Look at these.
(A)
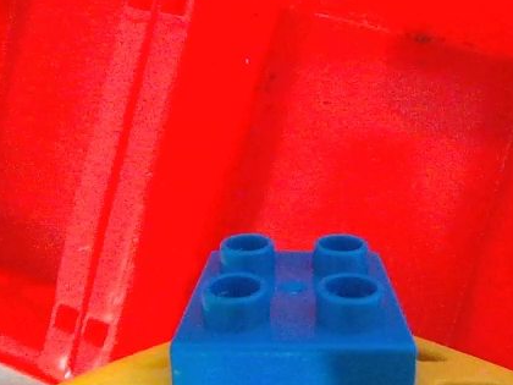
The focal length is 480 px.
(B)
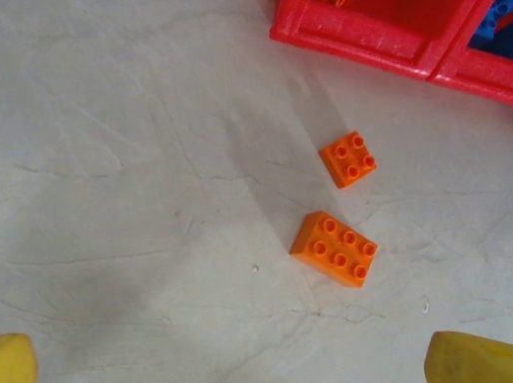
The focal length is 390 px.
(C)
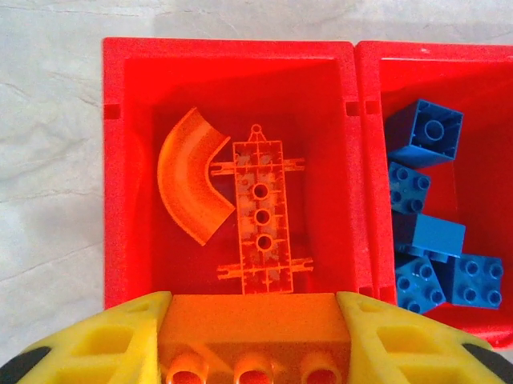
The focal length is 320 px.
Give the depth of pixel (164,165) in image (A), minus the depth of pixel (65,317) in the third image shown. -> -72 mm.
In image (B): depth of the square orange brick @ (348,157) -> 280 mm.
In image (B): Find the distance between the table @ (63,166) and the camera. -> 219 mm.
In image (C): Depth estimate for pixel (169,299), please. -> 81 mm.
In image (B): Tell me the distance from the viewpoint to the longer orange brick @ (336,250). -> 252 mm.
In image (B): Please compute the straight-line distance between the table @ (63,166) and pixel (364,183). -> 205 mm.
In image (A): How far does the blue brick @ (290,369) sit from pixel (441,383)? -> 26 mm.
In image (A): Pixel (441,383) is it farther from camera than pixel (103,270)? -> No.
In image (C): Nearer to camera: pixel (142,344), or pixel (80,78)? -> Pixel (142,344).
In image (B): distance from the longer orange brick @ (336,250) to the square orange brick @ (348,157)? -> 68 mm.
